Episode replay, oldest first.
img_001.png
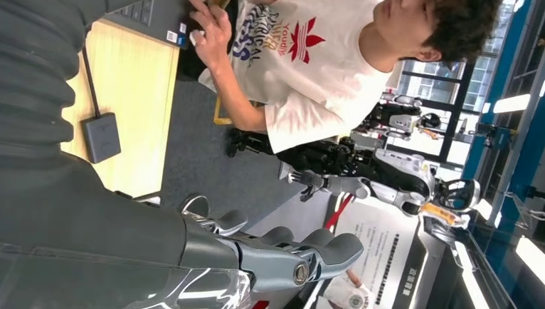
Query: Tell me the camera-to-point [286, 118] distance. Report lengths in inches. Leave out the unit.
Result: 32.0
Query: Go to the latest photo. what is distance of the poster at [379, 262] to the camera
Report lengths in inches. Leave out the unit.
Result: 261.9
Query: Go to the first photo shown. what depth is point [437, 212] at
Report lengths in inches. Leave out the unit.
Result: 71.6
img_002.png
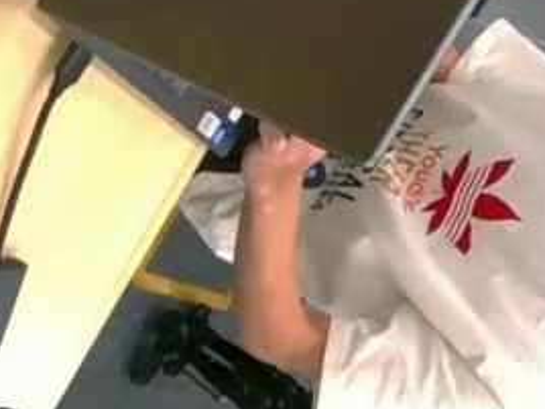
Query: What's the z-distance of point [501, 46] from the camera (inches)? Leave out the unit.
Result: 41.3
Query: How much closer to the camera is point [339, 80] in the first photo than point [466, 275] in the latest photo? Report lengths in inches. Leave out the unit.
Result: 5.8
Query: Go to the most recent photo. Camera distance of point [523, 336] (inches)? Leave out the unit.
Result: 35.8
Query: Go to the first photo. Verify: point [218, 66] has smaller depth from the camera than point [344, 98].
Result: Yes
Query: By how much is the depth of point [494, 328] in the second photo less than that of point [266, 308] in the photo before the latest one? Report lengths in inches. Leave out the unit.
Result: 13.8
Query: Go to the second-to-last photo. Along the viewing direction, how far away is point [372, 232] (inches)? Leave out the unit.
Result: 263.3
